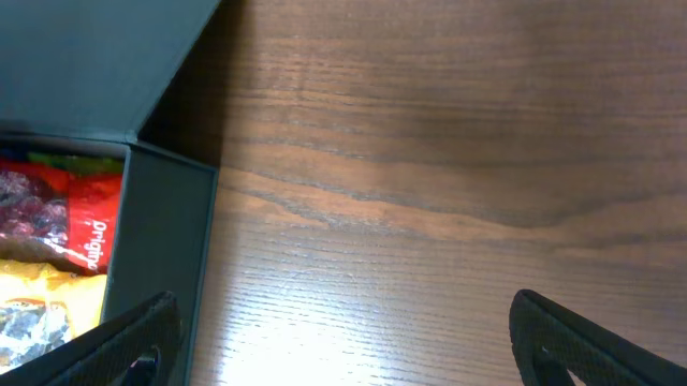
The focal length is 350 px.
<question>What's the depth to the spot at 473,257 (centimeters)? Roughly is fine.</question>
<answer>21</answer>
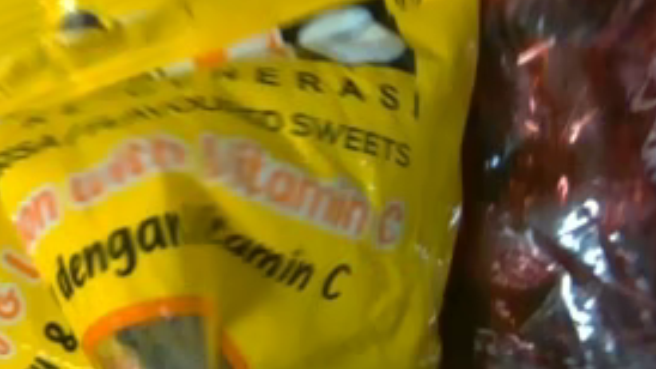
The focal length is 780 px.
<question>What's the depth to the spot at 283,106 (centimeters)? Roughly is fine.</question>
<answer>10</answer>
